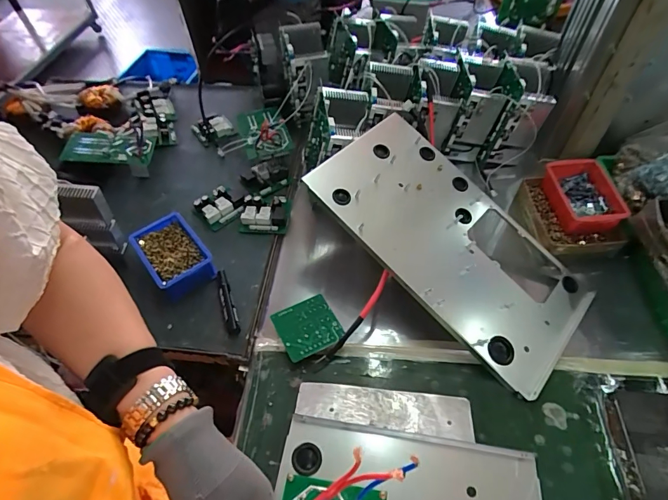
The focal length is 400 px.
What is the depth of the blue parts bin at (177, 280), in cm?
72.3
